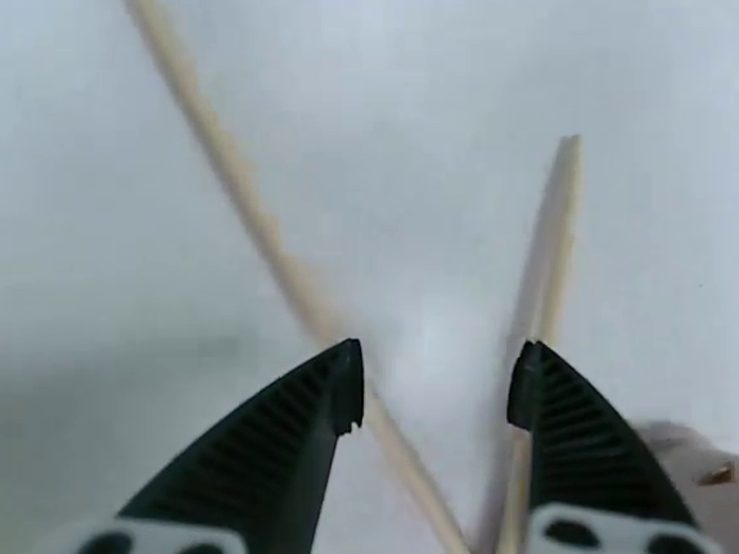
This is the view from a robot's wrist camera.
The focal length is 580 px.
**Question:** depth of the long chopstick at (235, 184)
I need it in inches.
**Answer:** roughly 6.0 inches

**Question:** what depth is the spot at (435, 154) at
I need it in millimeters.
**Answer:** roughly 164 millimeters

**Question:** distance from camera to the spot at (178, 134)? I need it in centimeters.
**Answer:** roughly 15.0 centimeters

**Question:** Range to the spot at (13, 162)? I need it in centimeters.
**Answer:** roughly 14.2 centimeters

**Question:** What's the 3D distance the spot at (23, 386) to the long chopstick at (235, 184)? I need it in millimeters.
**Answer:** roughly 68 millimeters

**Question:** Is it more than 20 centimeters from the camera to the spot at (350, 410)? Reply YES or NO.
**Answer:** NO

